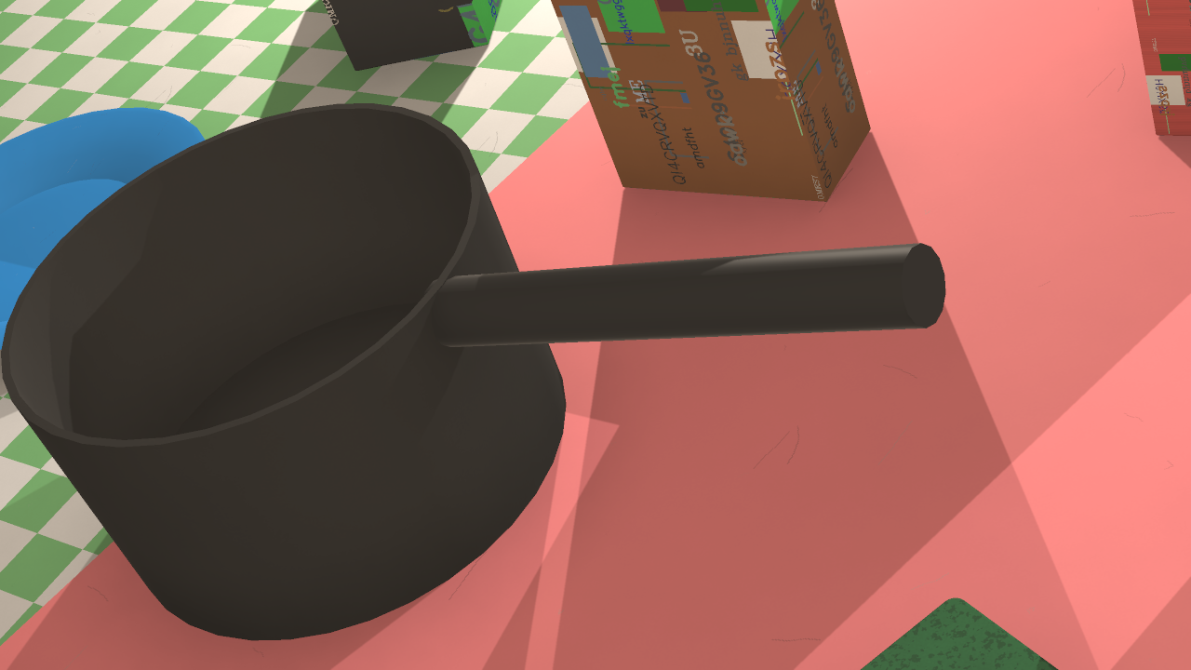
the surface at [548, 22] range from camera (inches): 36
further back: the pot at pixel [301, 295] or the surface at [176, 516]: pot at pixel [301, 295]
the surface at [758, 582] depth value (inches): 25
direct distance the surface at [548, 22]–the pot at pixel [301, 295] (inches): 8
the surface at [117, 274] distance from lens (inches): 29
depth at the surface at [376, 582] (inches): 26
